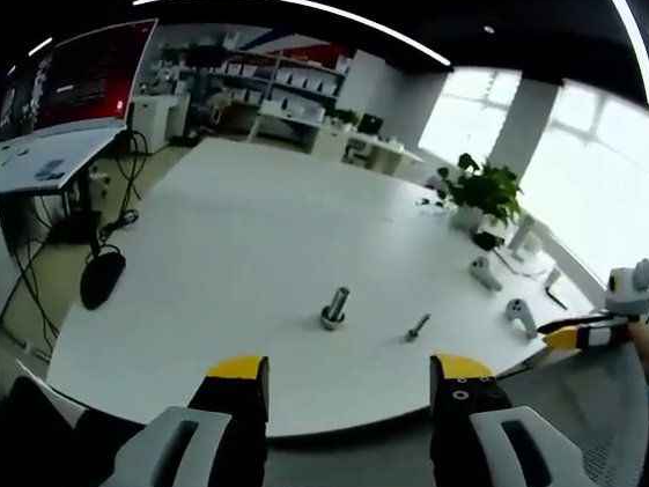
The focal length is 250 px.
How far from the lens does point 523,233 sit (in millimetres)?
940

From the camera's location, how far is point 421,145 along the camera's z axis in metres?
3.863

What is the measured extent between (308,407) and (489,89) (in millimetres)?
3963

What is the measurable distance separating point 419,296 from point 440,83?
4647 mm

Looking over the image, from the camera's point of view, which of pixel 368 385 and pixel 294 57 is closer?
pixel 368 385

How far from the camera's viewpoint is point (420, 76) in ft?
13.057

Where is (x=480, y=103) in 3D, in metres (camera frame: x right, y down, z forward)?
(2.184, -2.048, 2.561)

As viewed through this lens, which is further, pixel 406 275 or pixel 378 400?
pixel 406 275

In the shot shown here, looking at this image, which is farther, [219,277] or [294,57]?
[294,57]

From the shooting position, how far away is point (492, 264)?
759 mm

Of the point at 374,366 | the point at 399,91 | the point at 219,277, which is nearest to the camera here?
the point at 374,366

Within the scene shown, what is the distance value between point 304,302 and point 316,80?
5.273m

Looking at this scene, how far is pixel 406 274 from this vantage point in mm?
532

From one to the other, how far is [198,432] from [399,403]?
0.973 ft

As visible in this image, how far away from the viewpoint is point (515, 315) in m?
0.476

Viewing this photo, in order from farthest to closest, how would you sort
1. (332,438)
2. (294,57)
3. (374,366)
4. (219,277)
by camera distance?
(294,57), (219,277), (374,366), (332,438)

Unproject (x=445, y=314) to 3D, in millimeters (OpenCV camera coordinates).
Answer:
(249, 146, 447)

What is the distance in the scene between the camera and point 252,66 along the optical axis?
3.938m

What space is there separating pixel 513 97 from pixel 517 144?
2.553 ft

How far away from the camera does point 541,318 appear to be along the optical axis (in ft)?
1.775

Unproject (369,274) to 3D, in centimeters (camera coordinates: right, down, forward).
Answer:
(9.2, 6.4, 49.0)

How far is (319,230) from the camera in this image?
584 millimetres

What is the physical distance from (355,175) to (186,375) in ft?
3.498
